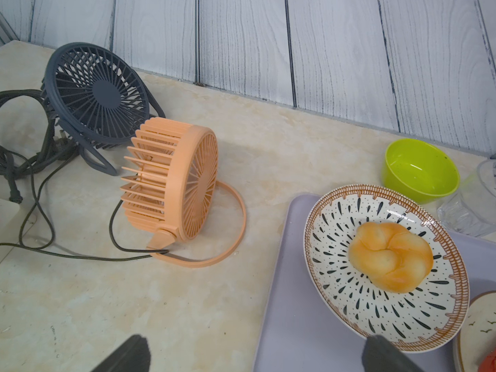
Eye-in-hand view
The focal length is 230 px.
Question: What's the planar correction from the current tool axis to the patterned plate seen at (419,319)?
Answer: 18.5cm right / 13.8cm down

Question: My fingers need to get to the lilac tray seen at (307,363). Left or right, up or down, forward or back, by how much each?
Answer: 5.3cm right / 16.7cm down / 9.2cm forward

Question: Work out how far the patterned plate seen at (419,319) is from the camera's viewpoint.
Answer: About 26.5cm

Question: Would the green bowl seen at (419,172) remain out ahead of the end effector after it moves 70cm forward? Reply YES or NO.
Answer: NO

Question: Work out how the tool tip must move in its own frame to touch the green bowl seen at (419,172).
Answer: 27.7cm right / 4.0cm down / 32.2cm forward

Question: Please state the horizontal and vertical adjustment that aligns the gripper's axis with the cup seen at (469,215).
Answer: 28.9cm right / 6.2cm down

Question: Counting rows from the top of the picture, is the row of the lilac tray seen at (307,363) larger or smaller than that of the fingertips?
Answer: Larger

